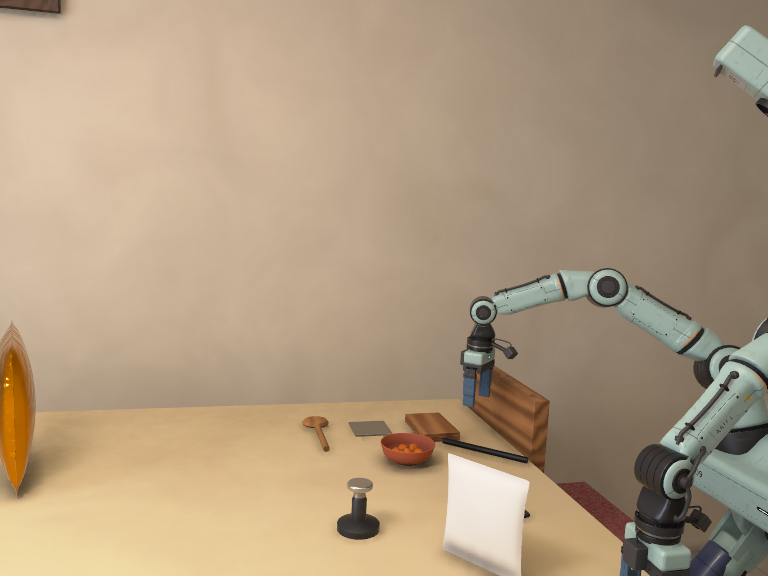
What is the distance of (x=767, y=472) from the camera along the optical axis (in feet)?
4.532

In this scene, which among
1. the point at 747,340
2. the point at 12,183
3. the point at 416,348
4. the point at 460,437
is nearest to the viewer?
the point at 460,437

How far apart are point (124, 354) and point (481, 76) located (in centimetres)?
144.1

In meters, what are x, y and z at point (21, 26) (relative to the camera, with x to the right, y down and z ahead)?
(-1.009, -0.728, 1.857)

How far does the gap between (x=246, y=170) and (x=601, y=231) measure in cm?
125.3

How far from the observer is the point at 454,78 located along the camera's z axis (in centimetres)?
217.3

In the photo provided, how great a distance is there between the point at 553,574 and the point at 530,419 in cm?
52.3

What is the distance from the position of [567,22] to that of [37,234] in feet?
5.926

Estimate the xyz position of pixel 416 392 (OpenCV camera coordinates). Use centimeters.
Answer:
(11.2, 36.0, 230.0)

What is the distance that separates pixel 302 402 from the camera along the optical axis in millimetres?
2207

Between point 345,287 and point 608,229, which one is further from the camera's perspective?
point 608,229

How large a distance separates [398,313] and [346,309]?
179mm

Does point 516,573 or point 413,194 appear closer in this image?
point 516,573

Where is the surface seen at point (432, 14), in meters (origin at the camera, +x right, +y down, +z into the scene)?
(0.154, -0.871, 2.126)

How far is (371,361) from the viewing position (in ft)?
7.364

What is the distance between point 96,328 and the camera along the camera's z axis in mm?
2019

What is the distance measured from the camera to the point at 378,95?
6.961 ft

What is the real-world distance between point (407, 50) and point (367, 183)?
1.439 feet

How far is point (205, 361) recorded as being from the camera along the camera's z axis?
211.2 cm

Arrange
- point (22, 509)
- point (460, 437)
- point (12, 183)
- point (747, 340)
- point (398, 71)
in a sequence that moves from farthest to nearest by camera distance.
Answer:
point (747, 340), point (398, 71), point (12, 183), point (460, 437), point (22, 509)

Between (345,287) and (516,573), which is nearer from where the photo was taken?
(516,573)

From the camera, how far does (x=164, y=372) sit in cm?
208.6

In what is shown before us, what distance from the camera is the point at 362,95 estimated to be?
2.110 metres
